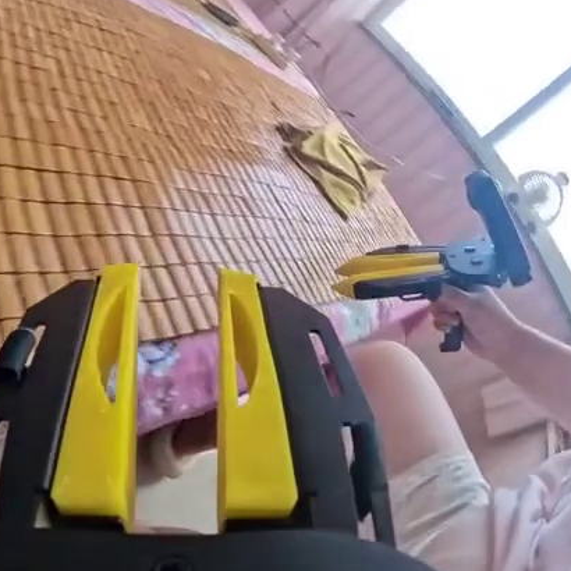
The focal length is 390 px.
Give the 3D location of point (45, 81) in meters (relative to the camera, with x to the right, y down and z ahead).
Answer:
(-0.292, -0.262, 0.390)

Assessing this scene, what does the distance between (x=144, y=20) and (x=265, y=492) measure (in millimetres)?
959

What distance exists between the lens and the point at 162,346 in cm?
34.9

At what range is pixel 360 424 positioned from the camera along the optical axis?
0.082m

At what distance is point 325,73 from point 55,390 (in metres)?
2.371

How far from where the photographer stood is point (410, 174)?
1.915 m

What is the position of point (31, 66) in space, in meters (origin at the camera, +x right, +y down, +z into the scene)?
(-0.312, -0.286, 0.381)

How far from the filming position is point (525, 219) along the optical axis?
165.5cm

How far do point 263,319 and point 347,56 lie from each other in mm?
2326

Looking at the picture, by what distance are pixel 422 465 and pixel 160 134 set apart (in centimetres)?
55.3

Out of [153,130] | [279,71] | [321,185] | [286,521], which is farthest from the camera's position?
[279,71]

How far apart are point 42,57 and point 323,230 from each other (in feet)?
1.897

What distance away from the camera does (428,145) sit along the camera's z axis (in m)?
1.861

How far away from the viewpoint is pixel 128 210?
1.292 ft

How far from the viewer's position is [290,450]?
0.073m

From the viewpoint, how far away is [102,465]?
0.201ft

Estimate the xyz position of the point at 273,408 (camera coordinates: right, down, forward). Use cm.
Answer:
(-0.2, 2.5, 8.0)

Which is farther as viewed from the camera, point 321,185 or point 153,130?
point 321,185

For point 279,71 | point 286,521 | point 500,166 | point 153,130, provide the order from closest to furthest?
point 286,521
point 153,130
point 279,71
point 500,166

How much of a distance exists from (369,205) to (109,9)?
0.852m

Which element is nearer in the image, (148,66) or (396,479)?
(396,479)

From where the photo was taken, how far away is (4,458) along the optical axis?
0.056m
